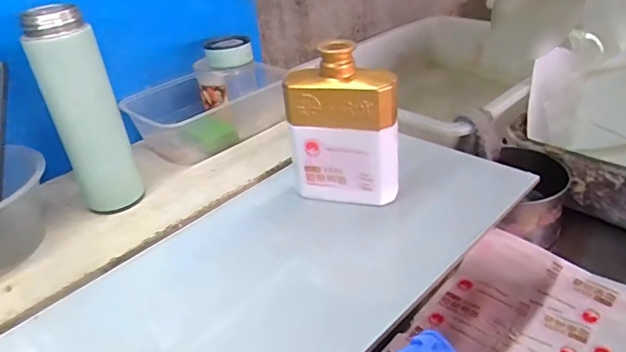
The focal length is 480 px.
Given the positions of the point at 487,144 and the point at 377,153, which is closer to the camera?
the point at 377,153

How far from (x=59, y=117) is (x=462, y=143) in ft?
1.619

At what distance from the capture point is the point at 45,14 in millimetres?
450

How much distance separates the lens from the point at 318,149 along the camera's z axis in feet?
1.663

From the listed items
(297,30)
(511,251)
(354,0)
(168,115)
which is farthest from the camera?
(354,0)

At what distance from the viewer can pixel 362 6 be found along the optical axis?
0.991 m

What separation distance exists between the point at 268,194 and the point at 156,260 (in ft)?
0.456

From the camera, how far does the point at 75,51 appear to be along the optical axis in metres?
0.468

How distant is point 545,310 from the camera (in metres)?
0.529

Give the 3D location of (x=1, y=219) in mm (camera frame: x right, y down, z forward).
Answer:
(-290, 41, 451)

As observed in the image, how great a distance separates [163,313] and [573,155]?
521 mm

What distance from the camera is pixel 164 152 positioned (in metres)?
0.643

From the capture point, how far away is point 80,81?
48.1cm

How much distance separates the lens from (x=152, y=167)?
61.9 centimetres

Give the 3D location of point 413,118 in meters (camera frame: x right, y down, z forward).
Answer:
(0.139, -0.079, 0.667)

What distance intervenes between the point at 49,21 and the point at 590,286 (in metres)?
0.623

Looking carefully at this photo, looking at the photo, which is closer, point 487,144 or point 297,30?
point 487,144

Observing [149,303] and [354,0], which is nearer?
[149,303]

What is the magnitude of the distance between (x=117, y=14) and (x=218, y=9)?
153 mm

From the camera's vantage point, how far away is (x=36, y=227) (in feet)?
1.608

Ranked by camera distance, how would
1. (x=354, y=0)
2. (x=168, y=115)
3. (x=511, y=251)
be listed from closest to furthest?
(x=511, y=251) → (x=168, y=115) → (x=354, y=0)

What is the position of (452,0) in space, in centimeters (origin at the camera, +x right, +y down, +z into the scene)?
(34.2, -43.1, 119.0)

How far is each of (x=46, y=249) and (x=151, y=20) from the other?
0.335m
